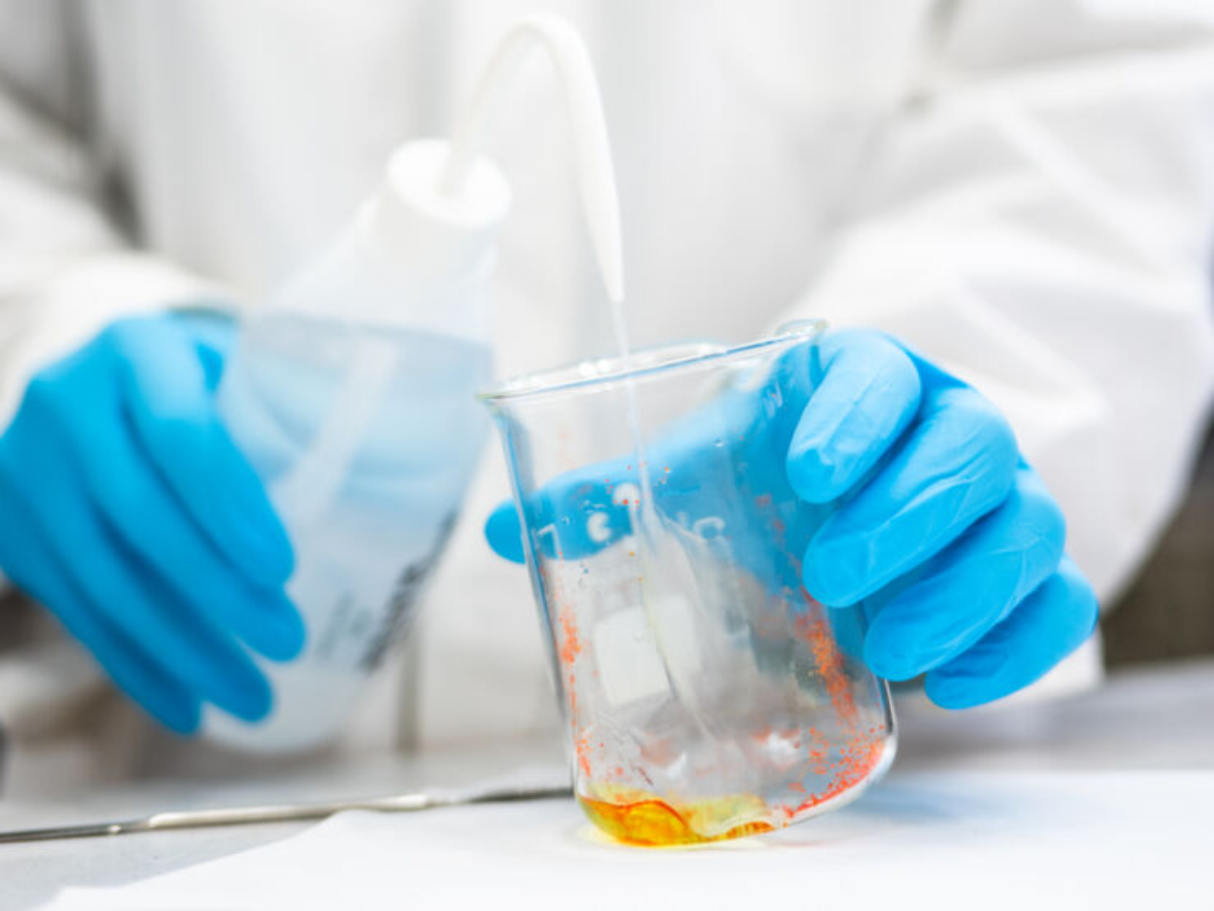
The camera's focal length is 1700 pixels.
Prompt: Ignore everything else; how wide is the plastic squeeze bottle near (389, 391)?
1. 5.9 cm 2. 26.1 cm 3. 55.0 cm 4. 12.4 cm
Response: 1

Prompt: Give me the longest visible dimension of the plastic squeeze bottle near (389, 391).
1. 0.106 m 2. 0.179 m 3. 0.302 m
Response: 2

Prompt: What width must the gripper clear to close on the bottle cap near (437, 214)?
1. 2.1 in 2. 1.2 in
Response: 2

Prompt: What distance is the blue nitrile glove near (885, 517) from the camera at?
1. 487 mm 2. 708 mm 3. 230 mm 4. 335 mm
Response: 4

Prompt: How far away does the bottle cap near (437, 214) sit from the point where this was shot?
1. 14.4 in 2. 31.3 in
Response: 1

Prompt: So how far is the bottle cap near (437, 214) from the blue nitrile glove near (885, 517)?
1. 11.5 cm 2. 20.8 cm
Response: 1

